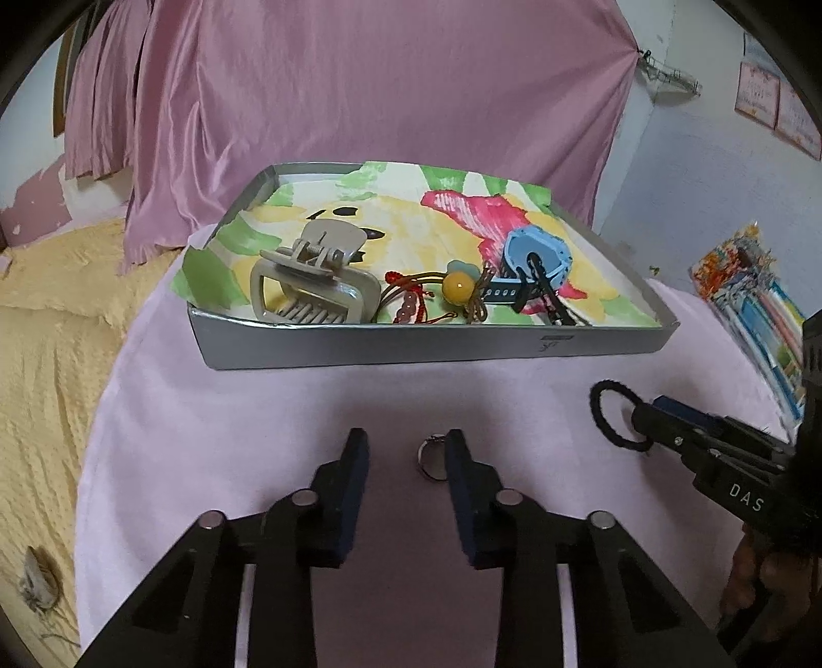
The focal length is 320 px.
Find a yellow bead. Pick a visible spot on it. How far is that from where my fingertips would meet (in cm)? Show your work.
Where the fingertips would meet: at (406, 440), depth ≈ 13.1 cm
Yellow bead: at (458, 286), depth ≈ 16.2 cm
Ahead = object depth - fingertip depth = 16.2 - 13.1 = 3.1 cm
Right of the fingertips ≈ 2.7 cm
Down from the fingertips ≈ -7.2 cm
Distance = sqrt(ahead^2 + right^2 + down^2) = sqrt(3.1^2 + 2.7^2 + (-7.2)^2) = 8.3 cm
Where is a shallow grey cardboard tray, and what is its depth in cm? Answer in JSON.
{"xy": [229, 341], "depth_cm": 12.1}
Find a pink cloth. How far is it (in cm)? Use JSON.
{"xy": [506, 96], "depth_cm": 67.8}
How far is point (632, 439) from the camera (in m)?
0.153
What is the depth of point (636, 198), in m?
0.959
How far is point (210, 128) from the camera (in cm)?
53.2
